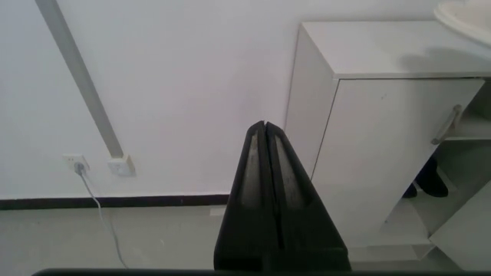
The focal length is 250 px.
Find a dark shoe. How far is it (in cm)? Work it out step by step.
Location: (430, 180)
Edges: (418, 184), (440, 175)
Size in pixels = √((440 − 418)² + (184 − 175)²) = 24 px
Physical size ≈ 6.8 cm
Distance = focal length × physical size ÷ size in pixels = 250 × 6.8 ÷ 24 = 70.8 cm
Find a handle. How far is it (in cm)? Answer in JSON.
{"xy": [447, 124], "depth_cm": 41.1}
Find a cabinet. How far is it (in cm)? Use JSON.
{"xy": [368, 153], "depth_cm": 45.2}
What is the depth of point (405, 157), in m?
0.47
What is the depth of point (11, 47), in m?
0.55
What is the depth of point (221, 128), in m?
0.73
